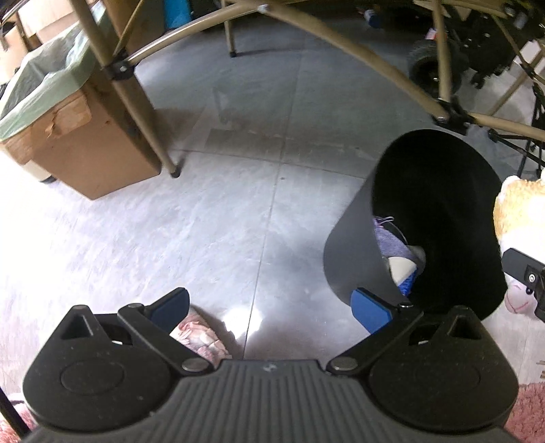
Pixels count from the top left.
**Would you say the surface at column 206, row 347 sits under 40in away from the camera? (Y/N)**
Y

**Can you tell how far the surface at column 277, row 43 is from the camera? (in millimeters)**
652mm

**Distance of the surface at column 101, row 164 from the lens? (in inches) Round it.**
16in

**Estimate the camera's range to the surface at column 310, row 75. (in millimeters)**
609mm

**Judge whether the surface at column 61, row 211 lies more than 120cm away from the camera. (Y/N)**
N

